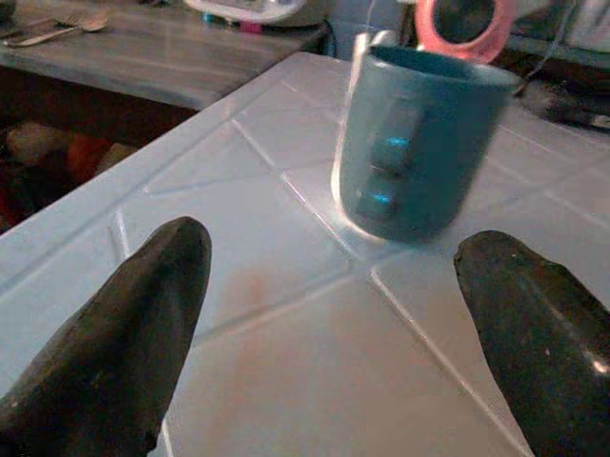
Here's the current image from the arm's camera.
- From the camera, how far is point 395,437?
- 11.8 centimeters
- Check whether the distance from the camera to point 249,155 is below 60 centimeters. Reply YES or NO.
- YES
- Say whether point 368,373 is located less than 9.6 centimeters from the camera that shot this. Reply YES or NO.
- NO
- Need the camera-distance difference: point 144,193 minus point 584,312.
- 14.7 centimeters
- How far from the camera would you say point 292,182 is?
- 24.7 centimeters
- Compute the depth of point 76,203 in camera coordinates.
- 19.3 centimeters
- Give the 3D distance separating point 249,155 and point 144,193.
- 8.4 centimeters
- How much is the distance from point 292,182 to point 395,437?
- 16.3 centimeters
